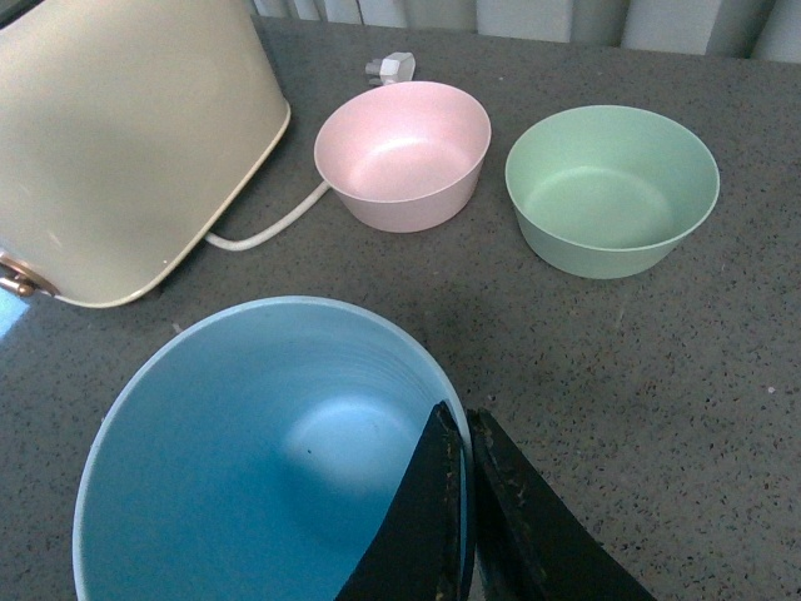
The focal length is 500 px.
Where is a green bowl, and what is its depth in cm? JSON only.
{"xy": [613, 188], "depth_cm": 33.1}
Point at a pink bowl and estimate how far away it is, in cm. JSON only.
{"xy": [403, 153], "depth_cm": 37.6}
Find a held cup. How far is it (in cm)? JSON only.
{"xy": [252, 465], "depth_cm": 14.3}
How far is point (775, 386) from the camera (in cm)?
25.4
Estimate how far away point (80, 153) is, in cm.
26.1
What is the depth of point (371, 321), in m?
0.106
